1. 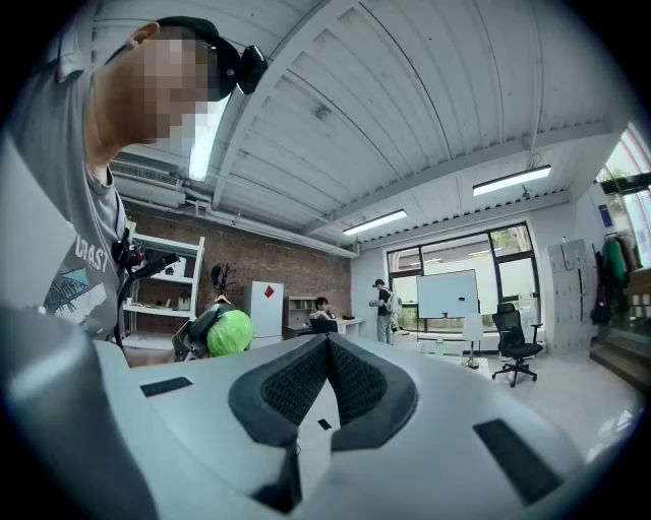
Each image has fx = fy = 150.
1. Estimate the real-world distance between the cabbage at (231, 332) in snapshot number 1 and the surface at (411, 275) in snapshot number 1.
14.1 feet.
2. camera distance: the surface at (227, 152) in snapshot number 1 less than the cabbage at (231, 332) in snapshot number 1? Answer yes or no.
No.
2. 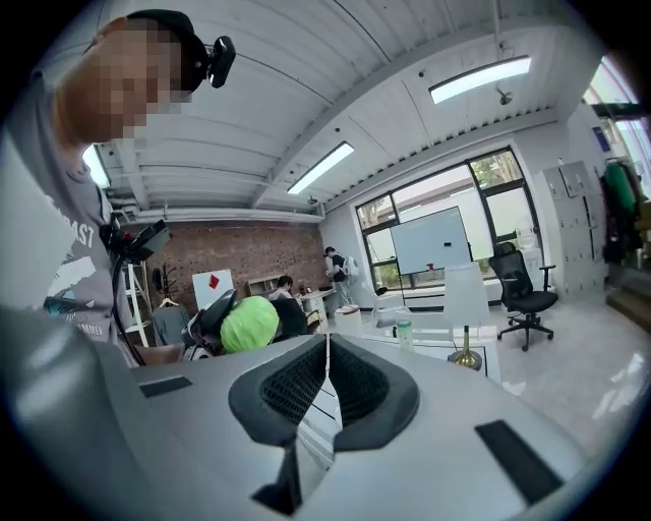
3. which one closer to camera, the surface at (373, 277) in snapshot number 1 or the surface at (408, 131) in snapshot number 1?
The surface at (408, 131) in snapshot number 1.
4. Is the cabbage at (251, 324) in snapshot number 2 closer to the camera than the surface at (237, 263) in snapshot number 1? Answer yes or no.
Yes.
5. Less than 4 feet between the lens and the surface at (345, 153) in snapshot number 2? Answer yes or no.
No.
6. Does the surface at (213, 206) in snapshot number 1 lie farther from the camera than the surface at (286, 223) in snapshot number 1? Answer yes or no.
No.
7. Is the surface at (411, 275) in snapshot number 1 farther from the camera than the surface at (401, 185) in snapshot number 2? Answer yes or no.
Yes.
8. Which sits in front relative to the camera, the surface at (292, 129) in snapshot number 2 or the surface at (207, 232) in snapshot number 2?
The surface at (292, 129) in snapshot number 2.
